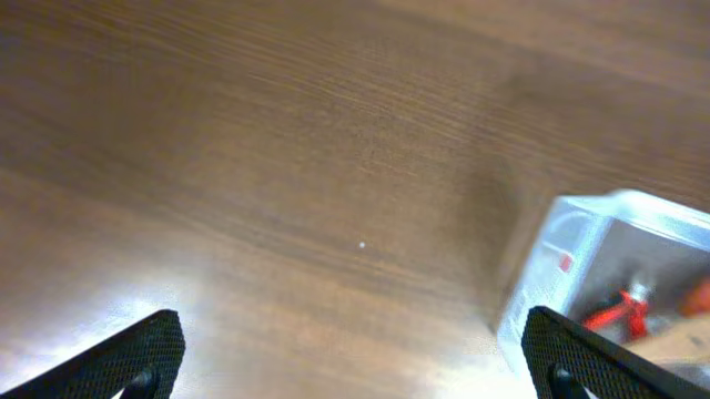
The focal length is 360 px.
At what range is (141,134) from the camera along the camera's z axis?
0.37 metres

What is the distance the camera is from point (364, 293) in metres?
0.37

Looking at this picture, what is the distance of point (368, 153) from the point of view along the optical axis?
35.5 centimetres

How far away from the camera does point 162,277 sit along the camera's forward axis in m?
0.38

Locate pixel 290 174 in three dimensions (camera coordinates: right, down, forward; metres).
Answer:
(-0.066, -0.026, 0.362)

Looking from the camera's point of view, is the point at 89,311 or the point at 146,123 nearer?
the point at 146,123

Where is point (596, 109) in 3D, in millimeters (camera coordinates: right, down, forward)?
(226, -86, 335)

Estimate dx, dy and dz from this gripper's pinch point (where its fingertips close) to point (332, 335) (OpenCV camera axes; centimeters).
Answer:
(-2.3, 10.7, 28.0)

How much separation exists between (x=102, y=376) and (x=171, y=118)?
352 mm

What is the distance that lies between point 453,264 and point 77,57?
0.44 meters

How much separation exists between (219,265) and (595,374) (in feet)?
1.19

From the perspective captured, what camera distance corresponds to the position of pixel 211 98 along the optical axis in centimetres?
36.1

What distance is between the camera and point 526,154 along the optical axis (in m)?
0.34

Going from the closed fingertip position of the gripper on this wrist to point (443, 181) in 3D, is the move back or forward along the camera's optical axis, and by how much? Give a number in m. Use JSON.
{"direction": "forward", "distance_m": 0.256}

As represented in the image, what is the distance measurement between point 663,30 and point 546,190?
0.576 feet

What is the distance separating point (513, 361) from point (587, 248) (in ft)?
0.54

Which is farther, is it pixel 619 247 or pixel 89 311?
pixel 89 311

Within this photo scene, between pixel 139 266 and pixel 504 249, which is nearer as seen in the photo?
pixel 504 249

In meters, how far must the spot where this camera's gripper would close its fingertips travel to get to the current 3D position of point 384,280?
0.28

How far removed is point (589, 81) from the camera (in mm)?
333

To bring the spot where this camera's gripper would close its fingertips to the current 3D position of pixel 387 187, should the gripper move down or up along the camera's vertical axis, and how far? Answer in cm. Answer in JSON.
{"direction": "up", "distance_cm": 4.6}

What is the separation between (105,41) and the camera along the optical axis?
364mm

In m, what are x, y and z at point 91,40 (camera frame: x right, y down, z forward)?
(-0.270, -0.164, 0.365)

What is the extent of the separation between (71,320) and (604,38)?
2.027ft

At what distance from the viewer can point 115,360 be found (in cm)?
7.0
